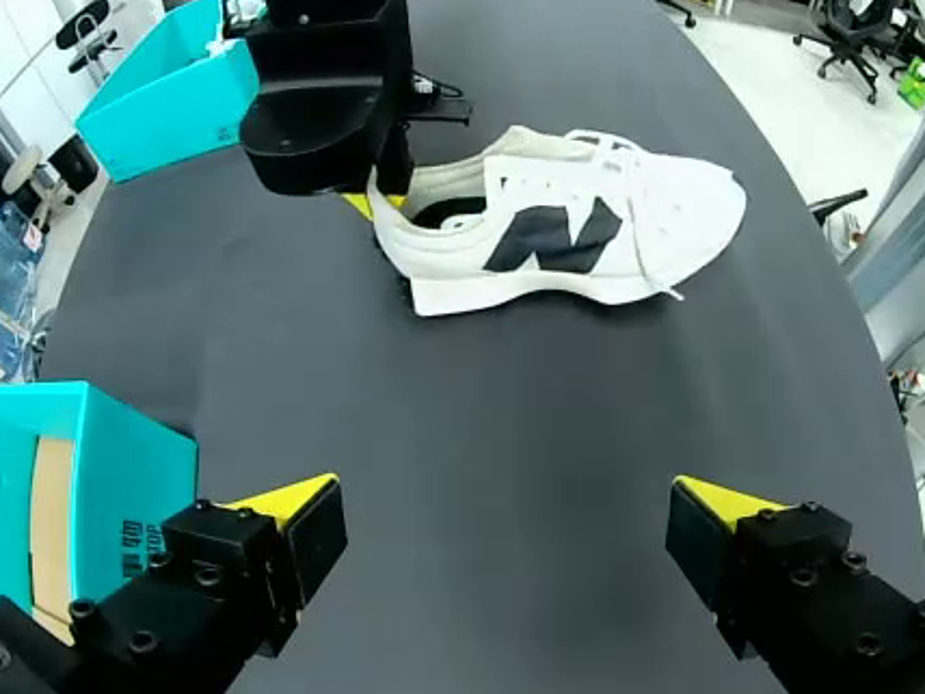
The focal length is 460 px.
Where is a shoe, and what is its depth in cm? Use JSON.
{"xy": [601, 219], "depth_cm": 31.0}
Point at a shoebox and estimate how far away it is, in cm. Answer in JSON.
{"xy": [173, 104], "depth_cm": 42.6}
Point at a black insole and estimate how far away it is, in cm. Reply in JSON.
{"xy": [448, 204], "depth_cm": 36.3}
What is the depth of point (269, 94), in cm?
18.3
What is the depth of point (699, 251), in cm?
31.6
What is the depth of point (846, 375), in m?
0.347
